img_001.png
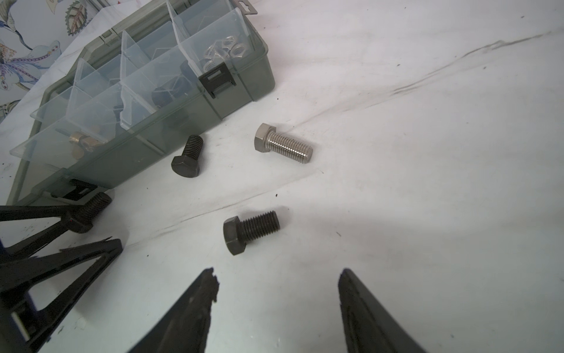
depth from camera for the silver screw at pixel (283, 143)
It's about 17.0cm away.
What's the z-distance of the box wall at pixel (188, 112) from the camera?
I'd estimate 19.3cm.
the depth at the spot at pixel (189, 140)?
Looks like 20.7cm.
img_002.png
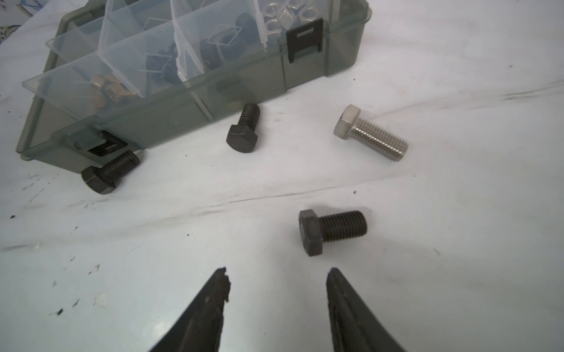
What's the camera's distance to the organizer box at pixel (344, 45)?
The organizer box at pixel (344, 45) sits about 16.0cm away.
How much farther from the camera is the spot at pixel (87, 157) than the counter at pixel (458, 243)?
Roughly 5.8cm farther from the camera.
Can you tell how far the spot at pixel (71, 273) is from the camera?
I'd say 16.2cm.
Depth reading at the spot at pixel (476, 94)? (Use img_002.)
The camera is 15.5cm from the spot at pixel (476, 94).
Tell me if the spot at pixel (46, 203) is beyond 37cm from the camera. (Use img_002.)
Nope.
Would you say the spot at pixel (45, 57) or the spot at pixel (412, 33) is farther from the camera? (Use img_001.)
That would be the spot at pixel (45, 57).
